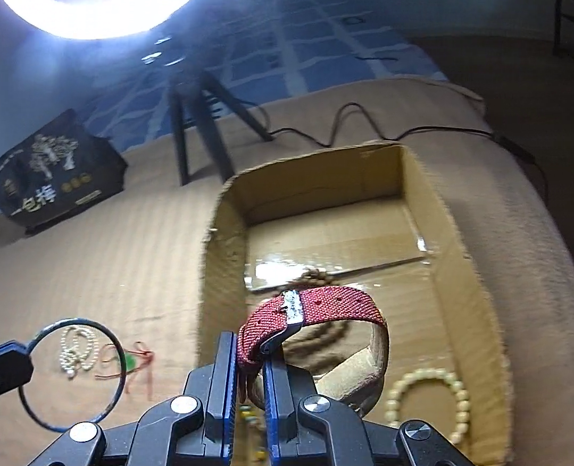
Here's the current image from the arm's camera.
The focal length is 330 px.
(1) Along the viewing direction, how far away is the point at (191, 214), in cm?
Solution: 37 centimeters
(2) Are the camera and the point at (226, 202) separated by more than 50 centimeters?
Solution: nope
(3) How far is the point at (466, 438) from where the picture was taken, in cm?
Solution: 16 centimeters
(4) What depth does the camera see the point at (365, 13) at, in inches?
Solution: 31 inches
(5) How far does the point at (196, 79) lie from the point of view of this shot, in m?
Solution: 0.29 meters
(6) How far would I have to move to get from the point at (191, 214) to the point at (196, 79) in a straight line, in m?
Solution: 0.16 meters
